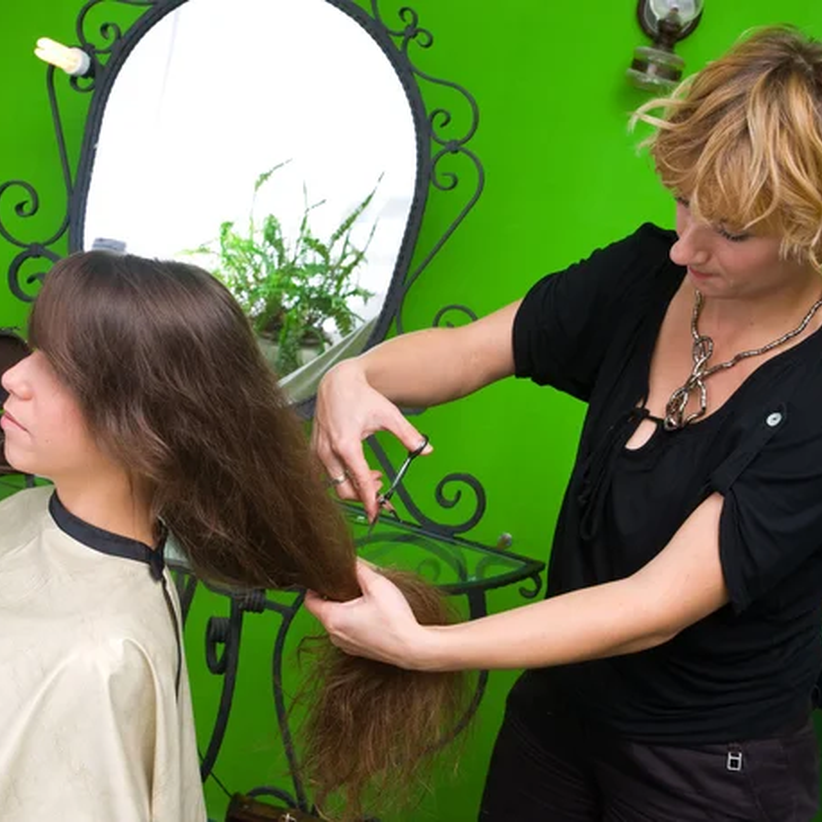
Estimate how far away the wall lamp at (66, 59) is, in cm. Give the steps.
Opposite edges: (34, 47), (91, 68)
Actual span ~ 11.5 cm
Span in pixels = sqrt((91 - 34)**2 + (68 - 47)**2) = 61 px
Focal length ~ 1110 px
Distance = focal length * actual span / span in pixels = 1110 * 11.5 / 61 = 209.3 cm
